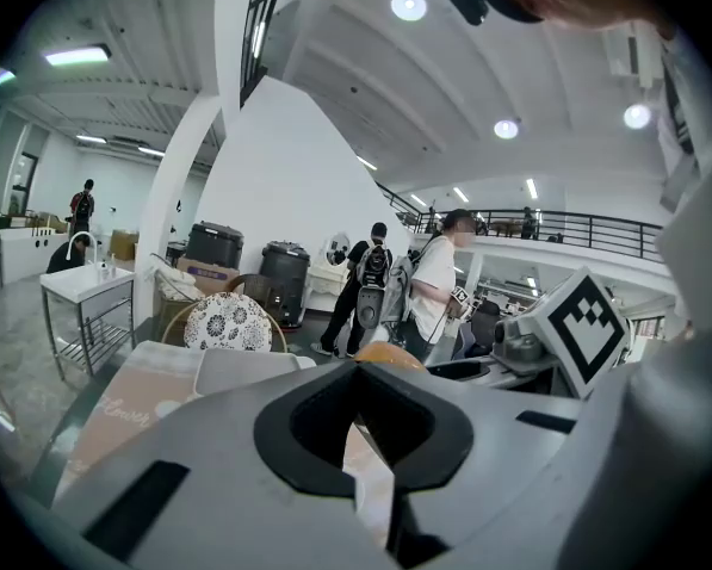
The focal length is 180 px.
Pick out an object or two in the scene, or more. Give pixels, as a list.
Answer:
- food (385,353)

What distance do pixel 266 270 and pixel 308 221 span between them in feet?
3.699

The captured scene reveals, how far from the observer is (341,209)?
282.7cm

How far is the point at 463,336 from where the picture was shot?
60.18 inches

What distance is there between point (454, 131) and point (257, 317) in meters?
6.680

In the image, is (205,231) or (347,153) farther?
(347,153)

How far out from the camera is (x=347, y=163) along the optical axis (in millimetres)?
2670

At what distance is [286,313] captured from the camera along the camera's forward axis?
2.031m

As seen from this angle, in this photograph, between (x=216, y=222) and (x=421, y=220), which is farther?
(x=421, y=220)

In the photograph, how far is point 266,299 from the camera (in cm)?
173.5

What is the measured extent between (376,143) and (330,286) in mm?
6020

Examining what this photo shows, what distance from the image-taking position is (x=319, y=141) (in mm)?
2316

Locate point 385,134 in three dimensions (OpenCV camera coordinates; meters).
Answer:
(1.042, -5.100, 4.928)

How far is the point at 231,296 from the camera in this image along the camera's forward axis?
0.742 meters

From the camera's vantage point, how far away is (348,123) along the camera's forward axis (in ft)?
15.679

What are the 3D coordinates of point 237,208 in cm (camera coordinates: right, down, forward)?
(-157.8, -101.8, 201.7)

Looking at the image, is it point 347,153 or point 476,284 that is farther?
point 476,284

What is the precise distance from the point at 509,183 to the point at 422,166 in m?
3.215
